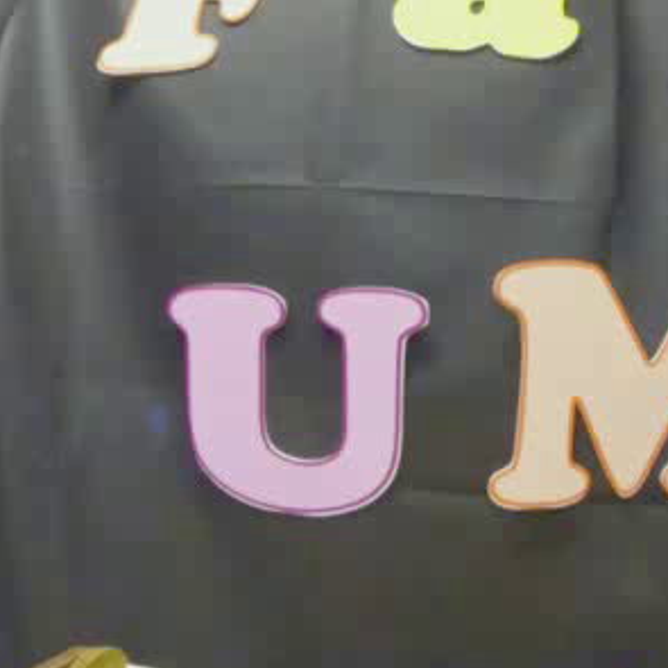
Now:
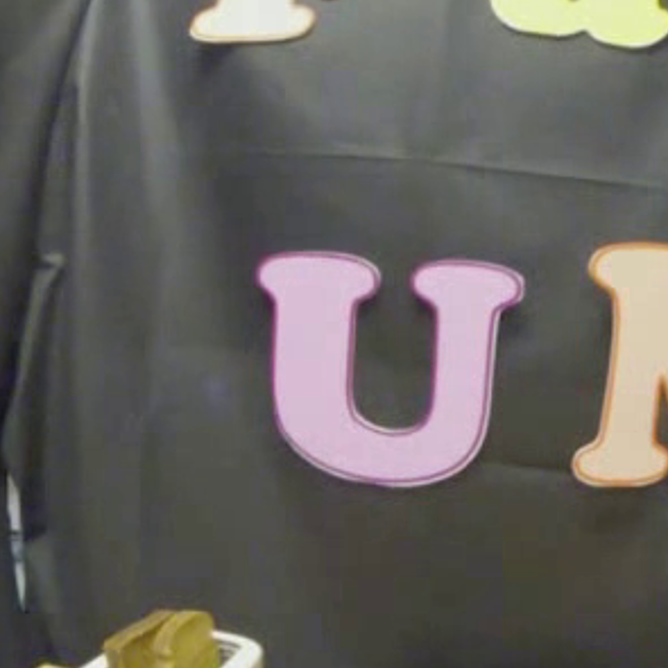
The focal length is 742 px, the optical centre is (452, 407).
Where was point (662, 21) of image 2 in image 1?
[568, 30]
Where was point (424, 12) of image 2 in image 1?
[327, 33]
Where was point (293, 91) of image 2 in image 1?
[199, 121]
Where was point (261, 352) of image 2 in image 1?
[176, 386]
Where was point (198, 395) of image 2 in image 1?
[115, 430]
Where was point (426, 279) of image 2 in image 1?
[332, 308]
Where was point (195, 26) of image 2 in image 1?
[102, 59]
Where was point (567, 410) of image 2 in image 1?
[481, 434]
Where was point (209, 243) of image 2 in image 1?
[122, 278]
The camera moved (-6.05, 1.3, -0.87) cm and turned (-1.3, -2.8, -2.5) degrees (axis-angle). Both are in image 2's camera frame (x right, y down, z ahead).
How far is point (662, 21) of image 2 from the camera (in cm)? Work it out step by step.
Match in image 1: (568, 30)
Lens distortion: too large to triangulate
Depth: about 80.7 cm
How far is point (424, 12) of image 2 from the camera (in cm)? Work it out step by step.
Match in image 1: (327, 33)
Lens distortion: too large to triangulate
Depth: about 82.4 cm
